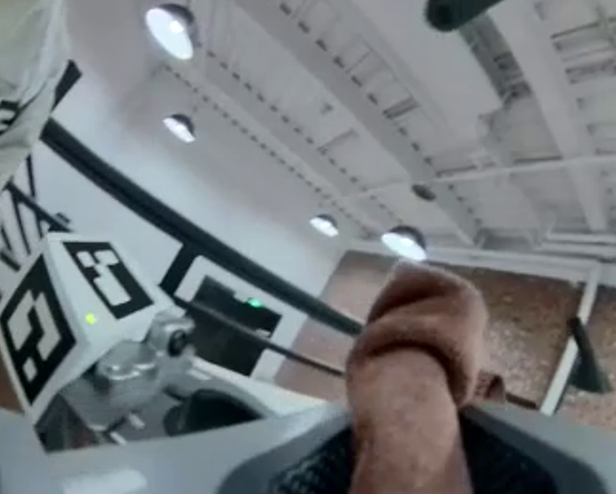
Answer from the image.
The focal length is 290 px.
I need the actual distance from the surface at 479,69 to the surface at 433,166, not the on-screen one. Tell me briefly. About 1.77 metres apart.
Tell me the distance from the viewpoint to the surface at 435,185. Tell me briefly. Roughly 3.29 metres from the viewpoint.
Which object lies further away from the lens, the surface at 369,23 or the surface at 479,69? Tell me briefly. Farther: the surface at 369,23
In three-dimensional space, how far apart are the surface at 405,6 and the surface at 369,23? Tell me briefly. Approximately 0.53 metres.
What's the distance to the surface at 433,166 from the camera position? Tell me briefly. The surface at 433,166 sits about 3.21 metres away.
What's nearer the camera in this picture, the surface at 431,92 or the surface at 405,6? Tell me briefly. The surface at 405,6 is nearer the lens.
please estimate depth for the surface at 390,103
Tell me briefly. 2.77 metres or so.
